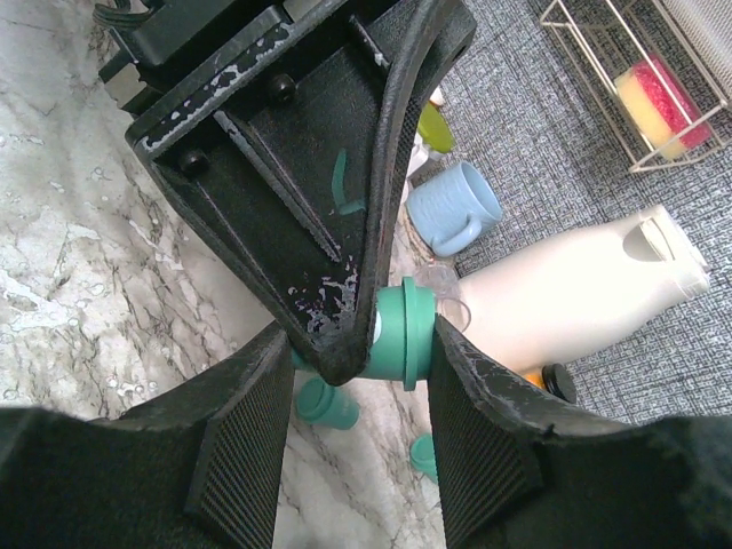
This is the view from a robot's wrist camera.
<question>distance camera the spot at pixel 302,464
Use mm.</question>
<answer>317 mm.</answer>
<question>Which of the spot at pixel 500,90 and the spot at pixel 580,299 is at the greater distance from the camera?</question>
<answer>The spot at pixel 500,90, by depth.</answer>
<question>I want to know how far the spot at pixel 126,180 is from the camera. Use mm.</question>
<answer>About 314 mm.</answer>
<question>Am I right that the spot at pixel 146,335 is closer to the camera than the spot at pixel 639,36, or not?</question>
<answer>Yes.</answer>
